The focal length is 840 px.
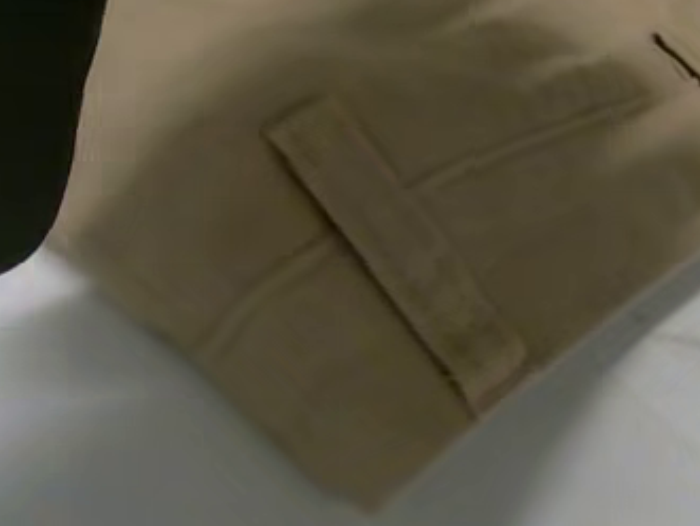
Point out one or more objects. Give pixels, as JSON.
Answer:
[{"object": "cloth", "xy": [435, 208]}]

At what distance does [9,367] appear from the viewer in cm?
16.5

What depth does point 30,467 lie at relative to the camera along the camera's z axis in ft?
0.514

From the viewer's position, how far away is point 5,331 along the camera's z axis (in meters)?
0.169

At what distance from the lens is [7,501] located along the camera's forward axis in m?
0.153
